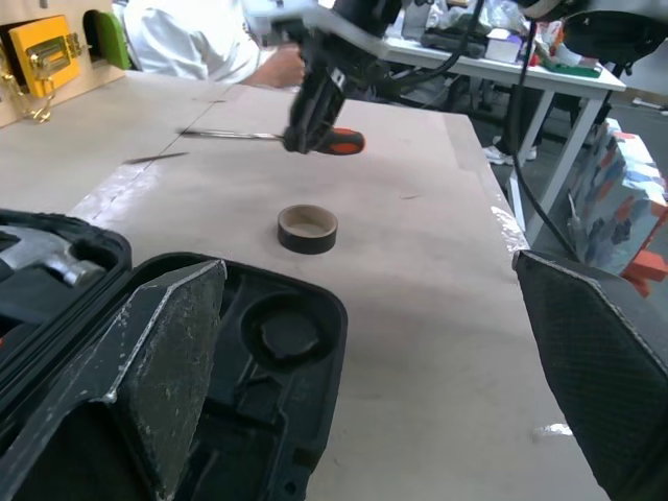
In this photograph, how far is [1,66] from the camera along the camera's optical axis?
1.381 ft

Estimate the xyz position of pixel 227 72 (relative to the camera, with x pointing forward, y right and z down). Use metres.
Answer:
(0.818, -0.217, -0.359)

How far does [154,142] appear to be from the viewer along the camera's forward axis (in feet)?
1.484

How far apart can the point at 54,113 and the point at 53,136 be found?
0.221ft

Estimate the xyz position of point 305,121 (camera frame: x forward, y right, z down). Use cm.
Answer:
(31.9, -2.4, -10.1)

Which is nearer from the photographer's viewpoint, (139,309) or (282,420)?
(139,309)

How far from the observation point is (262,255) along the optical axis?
319 mm

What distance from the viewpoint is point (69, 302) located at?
231mm

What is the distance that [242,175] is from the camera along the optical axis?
16.32 inches

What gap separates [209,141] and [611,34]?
381 mm

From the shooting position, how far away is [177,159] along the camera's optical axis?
1.403 ft

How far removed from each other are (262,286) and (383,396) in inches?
3.90

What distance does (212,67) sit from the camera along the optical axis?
31.87 inches

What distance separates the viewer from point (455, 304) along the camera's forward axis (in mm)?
300

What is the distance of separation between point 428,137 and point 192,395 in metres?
0.541

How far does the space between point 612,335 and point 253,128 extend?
0.500 meters

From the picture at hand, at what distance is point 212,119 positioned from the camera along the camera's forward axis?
524 millimetres

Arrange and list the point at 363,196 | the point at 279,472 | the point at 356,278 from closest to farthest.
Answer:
the point at 279,472
the point at 356,278
the point at 363,196

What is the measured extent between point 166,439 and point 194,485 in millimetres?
129

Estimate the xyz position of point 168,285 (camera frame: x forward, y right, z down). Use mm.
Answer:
(74, -30, 6)

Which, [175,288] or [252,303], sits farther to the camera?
[252,303]

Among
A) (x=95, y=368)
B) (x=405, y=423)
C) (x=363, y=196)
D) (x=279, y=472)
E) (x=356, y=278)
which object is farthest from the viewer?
(x=363, y=196)

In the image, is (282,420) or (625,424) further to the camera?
(282,420)
